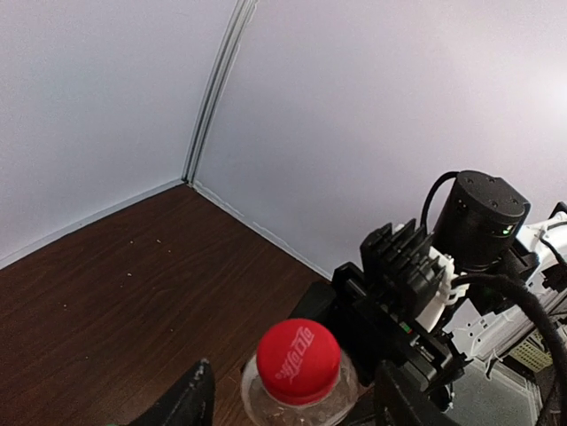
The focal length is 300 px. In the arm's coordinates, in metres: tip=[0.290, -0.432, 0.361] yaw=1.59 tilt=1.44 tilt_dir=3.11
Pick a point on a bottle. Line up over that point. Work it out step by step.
Bottle: at (299, 382)
Spot straight below the gripper: (294, 377)
Gap right in the image ≈ 0.000 m
Gap up in the image ≈ -0.005 m
Image right, in the arm's axes = (cos(yaw), sin(yaw)) = (cos(1.59), sin(1.59)) = (-0.019, 1.000)
Image up, in the arm's axes = (-sin(yaw), cos(yaw)) = (-1.000, -0.019)
Move = gap right × image right + gap up × image up = 0.000 × (-0.019, 1.000) + (-0.005) × (-1.000, -0.019) = (0.005, 0.000) m
New position = tip + move = (0.290, -0.432) + (0.005, 0.000) = (0.295, -0.432) m
Distance to move = √(0.005² + 0.000²) = 0.005 m
Lined up before moving (within 0.02 m)? 0.005 < 0.02, so yes
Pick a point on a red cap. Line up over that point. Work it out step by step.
Red cap: at (298, 355)
Spot straight below the gripper: (294, 377)
Gap right in the image ≈ -0.002 m
Gap up in the image ≈ 0.004 m
Image right, in the arm's axes = (cos(yaw), sin(yaw)) = (cos(1.59), sin(1.59)) = (-0.019, 1.000)
Image up, in the arm's axes = (-sin(yaw), cos(yaw)) = (-1.000, -0.019)
Move = gap right × image right + gap up × image up = -0.002 × (-0.019, 1.000) + 0.004 × (-1.000, -0.019) = (-0.004, -0.002) m
New position = tip + move = (0.290, -0.432) + (-0.004, -0.002) = (0.286, -0.434) m
Distance to move = √((-0.004)² + (-0.002)²) = 0.004 m
Lined up before moving (within 0.02 m)? 0.004 < 0.02, so yes
